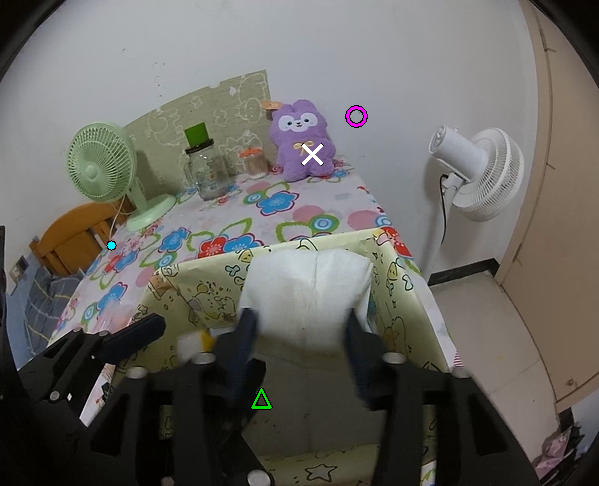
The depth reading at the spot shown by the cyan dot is 0.49 m.
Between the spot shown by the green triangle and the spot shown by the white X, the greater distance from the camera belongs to the spot shown by the white X.
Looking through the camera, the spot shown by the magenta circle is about 0.53 m away.
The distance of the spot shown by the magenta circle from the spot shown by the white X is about 0.22 m.
